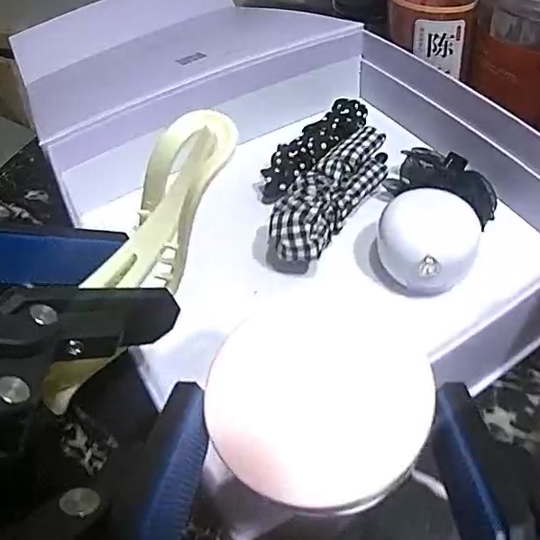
Prompt: Check whether the width of the white lid near (315, 405) is under 0.1 m.
Response: yes

Prompt: Need the closer of the white lid near (315, 405) and the black hair clip near (425, 169) to the camera.
Response: white lid

